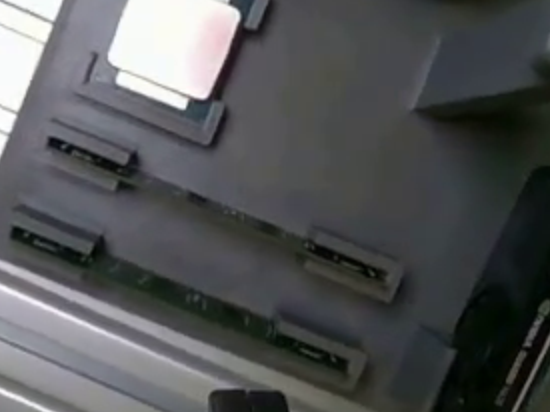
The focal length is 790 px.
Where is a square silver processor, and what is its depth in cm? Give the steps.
Location: (179, 23)
Edges: (121, 16), (225, 57)
Size in pixels = sqrt((225 - 121)**2 + (57 - 16)**2) = 112 px
True size ~ 4.2 cm
Depth = focal length * true size / size in pixels = 790 * 4.2 / 112 = 29.6 cm
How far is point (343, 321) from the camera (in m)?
0.315
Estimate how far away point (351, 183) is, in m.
0.313
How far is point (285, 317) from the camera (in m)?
0.316
